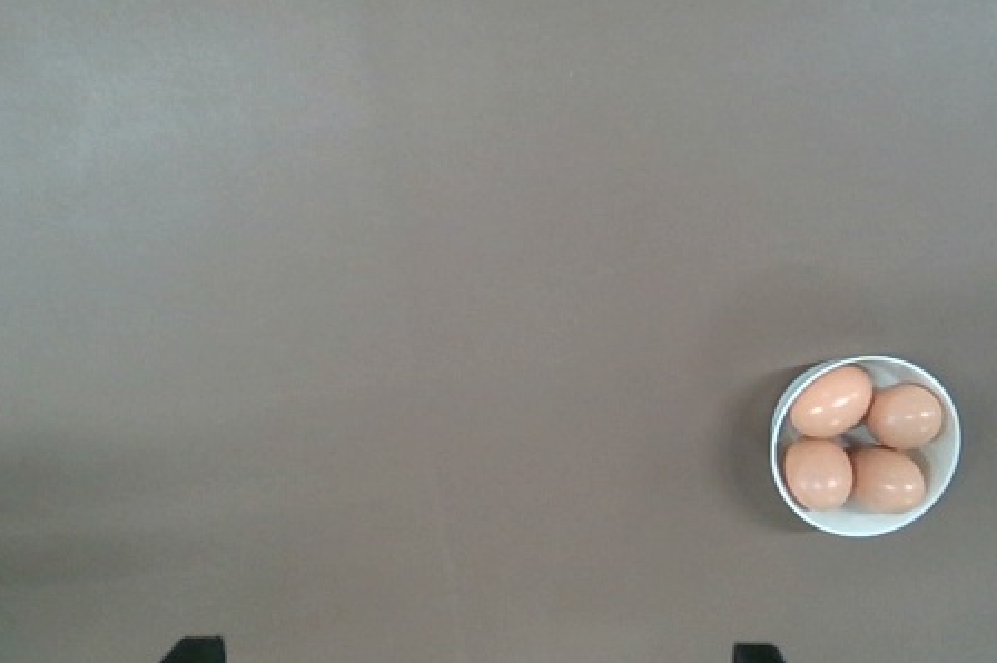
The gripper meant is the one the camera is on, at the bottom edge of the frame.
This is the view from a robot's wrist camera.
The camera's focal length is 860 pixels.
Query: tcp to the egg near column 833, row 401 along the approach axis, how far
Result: about 365 mm
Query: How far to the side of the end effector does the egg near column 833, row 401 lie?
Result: right by 192 mm
